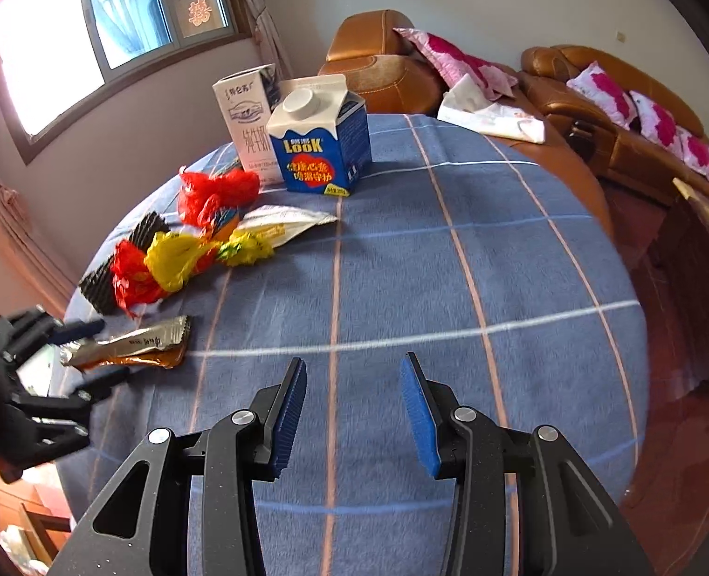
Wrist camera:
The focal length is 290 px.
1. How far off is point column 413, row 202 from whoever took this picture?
Its depth is about 24 cm.
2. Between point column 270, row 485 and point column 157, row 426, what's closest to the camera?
Point column 270, row 485 is closer.
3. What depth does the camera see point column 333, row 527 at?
Roughly 10 cm from the viewpoint.
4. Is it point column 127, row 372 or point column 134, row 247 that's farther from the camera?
Point column 134, row 247, it's more distant.
